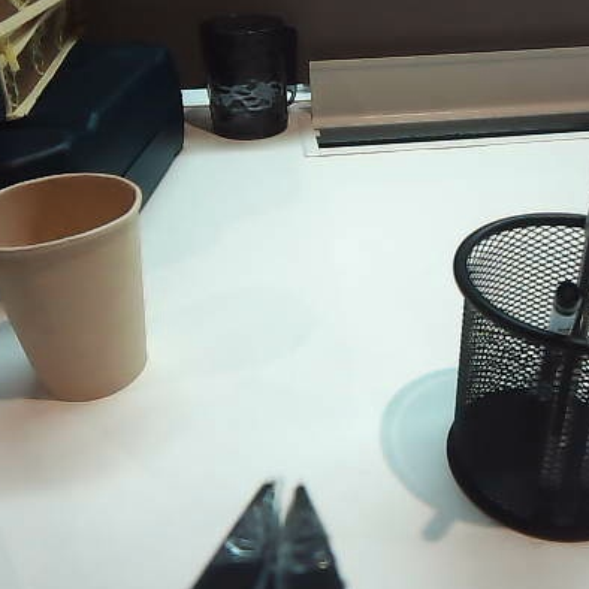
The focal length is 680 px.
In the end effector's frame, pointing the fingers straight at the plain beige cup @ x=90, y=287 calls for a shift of 10.7 centimetres left and 8.5 centimetres down.
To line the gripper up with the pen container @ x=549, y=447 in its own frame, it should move 8.1 centimetres right and 10.5 centimetres down.
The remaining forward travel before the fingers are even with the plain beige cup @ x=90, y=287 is 18.8 centimetres.
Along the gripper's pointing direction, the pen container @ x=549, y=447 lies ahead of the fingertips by 11.5 centimetres.
